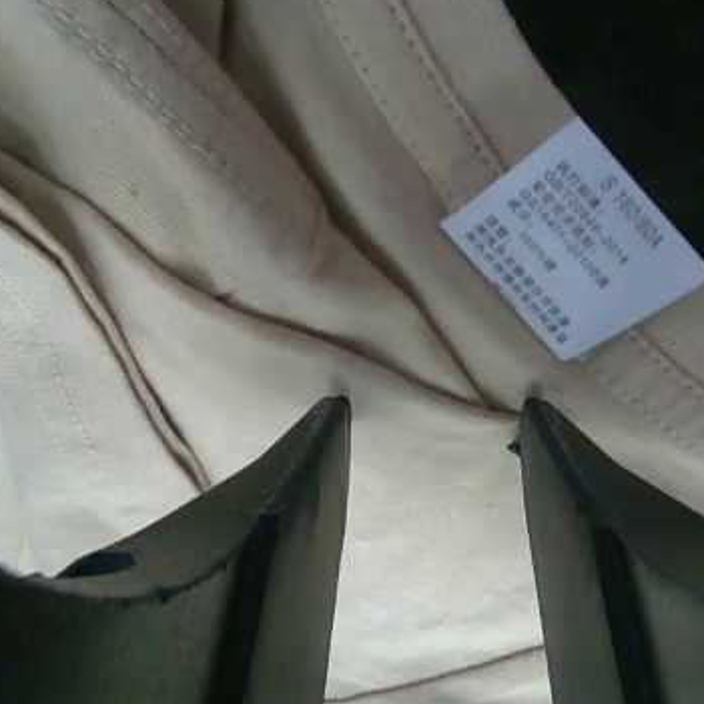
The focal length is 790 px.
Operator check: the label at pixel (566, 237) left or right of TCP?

right

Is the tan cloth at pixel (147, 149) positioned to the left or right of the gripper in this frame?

left

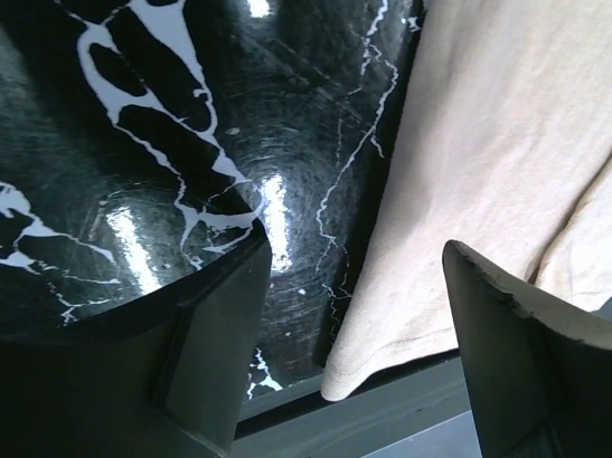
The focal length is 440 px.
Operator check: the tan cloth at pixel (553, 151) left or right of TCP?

right

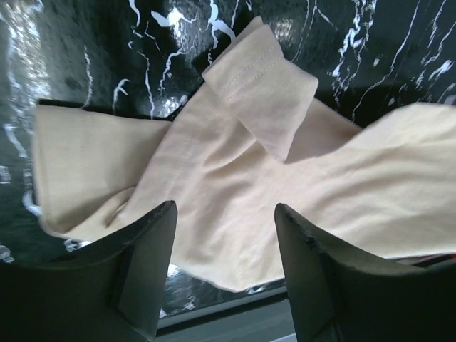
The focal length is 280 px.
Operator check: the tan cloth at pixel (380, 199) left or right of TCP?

right

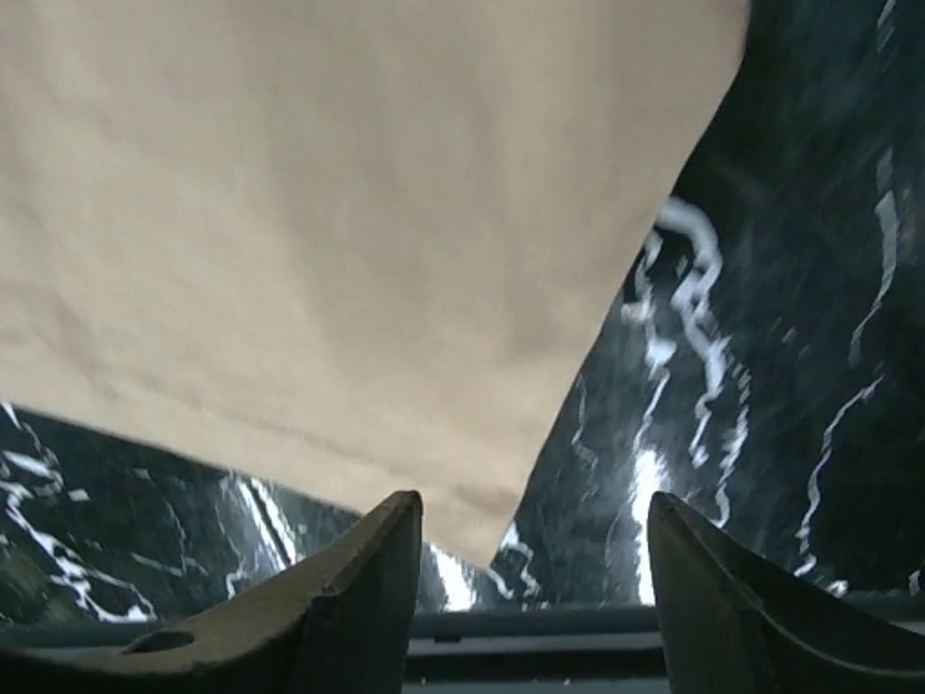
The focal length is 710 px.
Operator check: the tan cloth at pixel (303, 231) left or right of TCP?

left

